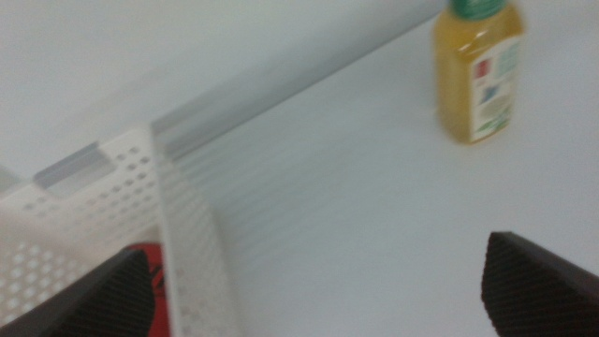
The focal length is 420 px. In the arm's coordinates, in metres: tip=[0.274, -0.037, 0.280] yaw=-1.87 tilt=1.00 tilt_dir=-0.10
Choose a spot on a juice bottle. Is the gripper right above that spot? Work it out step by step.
Juice bottle: at (477, 69)
Spot straight below the gripper: below the image
Error right in the image ~ 0.098 m
Error up in the image ~ 0.211 m
Image right, in the arm's axes = (cos(yaw), sin(yaw)) = (cos(-1.87), sin(-1.87)) = (-0.295, -0.956)
Image up, in the arm's axes = (-sin(yaw), cos(yaw)) = (0.956, -0.295)
Move = error right * image right + error up * image up = 0.098 * (-0.295, -0.956) + 0.211 * (0.956, -0.295) = (0.173, -0.156) m
New position = tip + move = (0.274, -0.037) + (0.173, -0.156) = (0.447, -0.193) m
Length of the move = sqrt(0.173**2 + (-0.156)**2) = 0.233 m
Lined up (within 0.02 m)? 0.233 >= 0.02, so no
